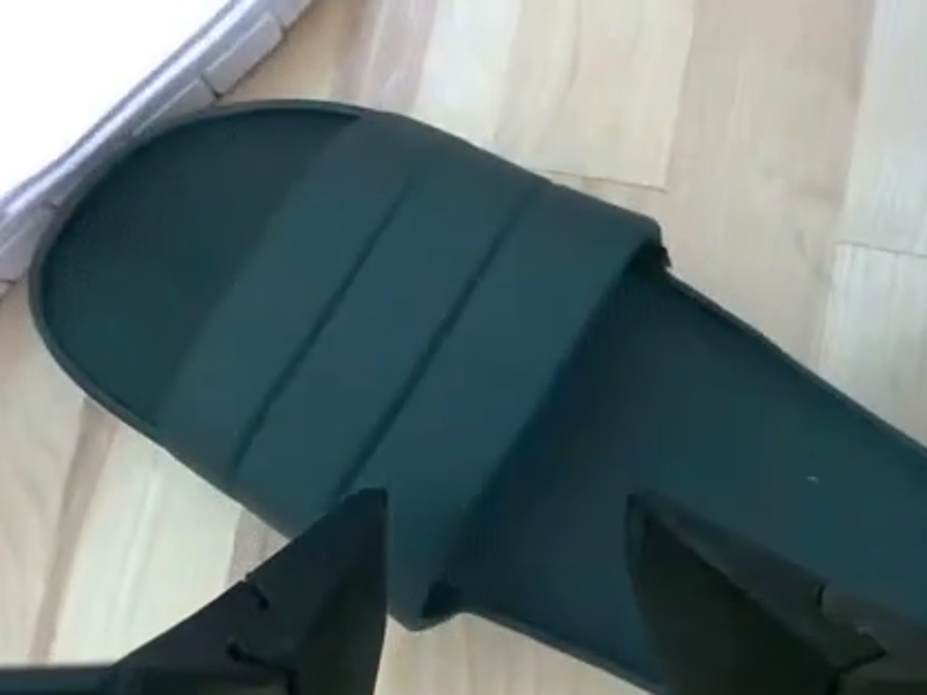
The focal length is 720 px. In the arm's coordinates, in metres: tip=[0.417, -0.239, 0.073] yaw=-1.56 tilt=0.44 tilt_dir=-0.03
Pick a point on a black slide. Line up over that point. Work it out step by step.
Black slide: pixel (341, 338)
Where the gripper would land: (492, 509)
Offset right in the picture ≈ -0.033 m
Offset up in the picture ≈ 0.036 m
Picture right, in the arm's axes = (cos(yaw), sin(yaw)) = (cos(-1.56), sin(-1.56)) = (0.011, -1.000)
Picture up, in the arm's axes = (-sin(yaw), cos(yaw)) = (1.000, 0.011)
Move = offset right × picture right + offset up × picture up = -0.033 × (0.011, -1.000) + 0.036 × (1.000, 0.011) = (0.036, 0.033) m
Goal = tip + move = (0.417, -0.239) + (0.036, 0.033) = (0.453, -0.206) m
Length of the move = √(0.036² + 0.033²) = 0.049 m
Already lined up (within 0.02 m)? 0.049 ≥ 0.02, so no
